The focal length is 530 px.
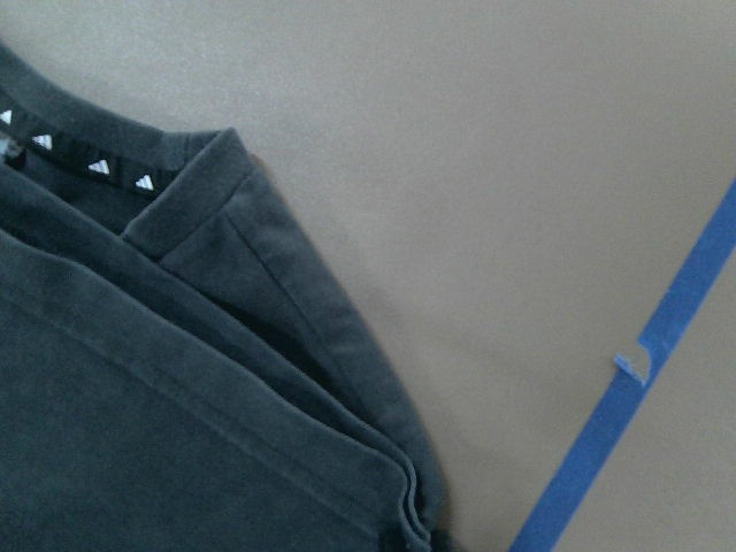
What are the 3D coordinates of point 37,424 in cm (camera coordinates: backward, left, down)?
(-17.0, 10.7, 4.8)

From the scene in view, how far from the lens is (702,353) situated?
158 millimetres

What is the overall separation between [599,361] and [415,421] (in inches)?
2.29

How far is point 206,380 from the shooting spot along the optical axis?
0.166m

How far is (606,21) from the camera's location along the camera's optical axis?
179 millimetres

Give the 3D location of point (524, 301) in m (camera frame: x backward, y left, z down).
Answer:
(-0.165, -0.048, 0.009)

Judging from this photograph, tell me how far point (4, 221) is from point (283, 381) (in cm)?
11.1

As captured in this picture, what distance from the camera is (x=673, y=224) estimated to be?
0.165m

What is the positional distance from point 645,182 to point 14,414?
21.5cm

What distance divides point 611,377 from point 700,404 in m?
0.026

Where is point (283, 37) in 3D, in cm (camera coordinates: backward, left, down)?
(-18.9, 3.1, -8.4)

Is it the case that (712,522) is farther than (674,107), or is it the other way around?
(674,107)

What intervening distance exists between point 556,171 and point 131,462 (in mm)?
163

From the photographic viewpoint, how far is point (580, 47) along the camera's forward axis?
178 millimetres

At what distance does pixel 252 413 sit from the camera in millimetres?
163

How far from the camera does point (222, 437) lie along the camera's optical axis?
0.163 m

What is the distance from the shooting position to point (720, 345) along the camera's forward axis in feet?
0.516

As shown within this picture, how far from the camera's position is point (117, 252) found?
0.569ft

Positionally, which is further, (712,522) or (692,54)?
(692,54)

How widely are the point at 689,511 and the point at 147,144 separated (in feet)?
0.663

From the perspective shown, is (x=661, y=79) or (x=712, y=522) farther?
(x=661, y=79)
